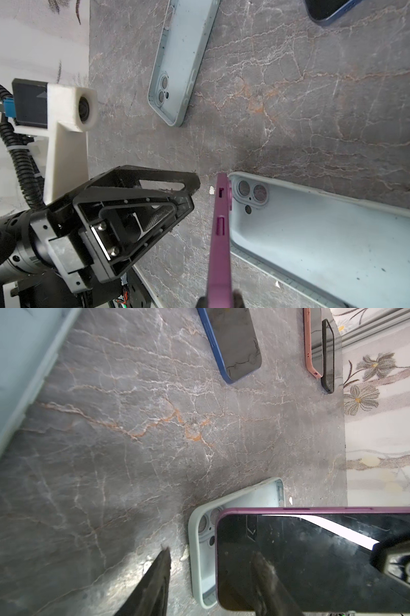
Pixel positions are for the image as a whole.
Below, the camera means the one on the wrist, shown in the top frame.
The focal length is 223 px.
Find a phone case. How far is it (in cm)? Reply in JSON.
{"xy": [339, 253], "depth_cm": 15.3}
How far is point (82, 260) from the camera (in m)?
0.16
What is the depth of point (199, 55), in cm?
23.2
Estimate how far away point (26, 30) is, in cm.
45.9
